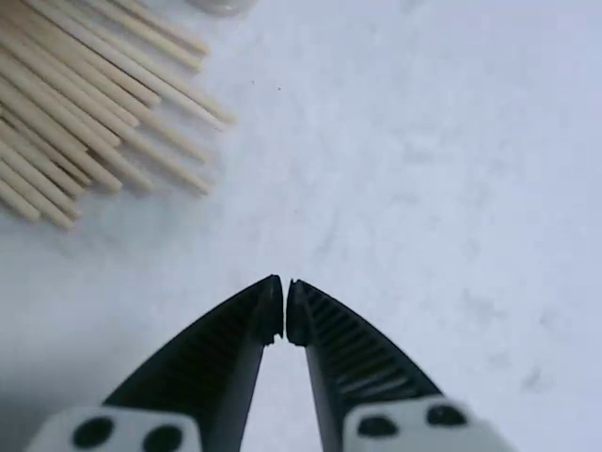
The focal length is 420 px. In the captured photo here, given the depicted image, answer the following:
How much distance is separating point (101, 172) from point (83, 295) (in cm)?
5.0

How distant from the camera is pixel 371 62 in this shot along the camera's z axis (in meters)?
0.209

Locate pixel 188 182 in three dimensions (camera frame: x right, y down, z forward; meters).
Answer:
(-0.053, -0.019, 0.185)

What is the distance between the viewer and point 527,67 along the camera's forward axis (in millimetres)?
232

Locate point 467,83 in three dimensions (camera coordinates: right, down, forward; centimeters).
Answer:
(8.2, -7.5, 22.2)

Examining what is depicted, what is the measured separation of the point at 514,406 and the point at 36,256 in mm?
231

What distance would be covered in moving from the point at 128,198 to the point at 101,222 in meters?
0.015

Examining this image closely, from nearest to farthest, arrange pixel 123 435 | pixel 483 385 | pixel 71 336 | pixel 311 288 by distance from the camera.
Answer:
pixel 123 435 → pixel 311 288 → pixel 71 336 → pixel 483 385

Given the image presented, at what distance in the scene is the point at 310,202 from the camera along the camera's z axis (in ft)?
0.647

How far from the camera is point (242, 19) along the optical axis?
195 mm

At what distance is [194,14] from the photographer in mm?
190

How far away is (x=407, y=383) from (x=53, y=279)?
14.9 cm

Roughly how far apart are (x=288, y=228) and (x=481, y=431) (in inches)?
5.18

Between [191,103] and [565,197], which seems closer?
[191,103]

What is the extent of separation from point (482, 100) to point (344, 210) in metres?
0.097

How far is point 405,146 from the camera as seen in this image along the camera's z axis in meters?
0.211

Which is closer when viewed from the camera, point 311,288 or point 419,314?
point 311,288

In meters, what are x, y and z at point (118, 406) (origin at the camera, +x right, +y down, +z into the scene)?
(-0.035, 0.033, 0.078)

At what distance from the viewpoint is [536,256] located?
0.224 m

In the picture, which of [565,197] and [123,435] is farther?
[565,197]

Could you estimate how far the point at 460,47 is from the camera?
222 millimetres

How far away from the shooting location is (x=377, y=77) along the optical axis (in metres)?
0.210

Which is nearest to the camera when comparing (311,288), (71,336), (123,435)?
(123,435)
